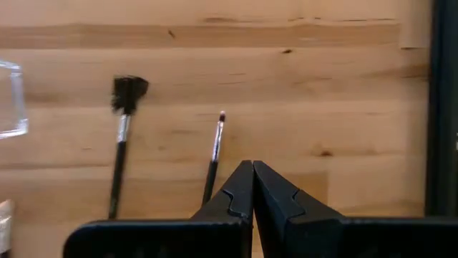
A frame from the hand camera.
If the gripper shifted slightly right, as seen from its camera, would its distance to the dark-handled brush at <131, 85> become smaller or larger?
Larger.

Using screen coordinates where y increases downward, is the dy needed to move a cursor from the dark handle at <117, 183> to the dark-handled brush at <131, 85> negative or positive?
Negative.

Suppose the image is mirrored across its horizontal midline. Is the dark handle at <117, 183> then left or right of centre?
Left.

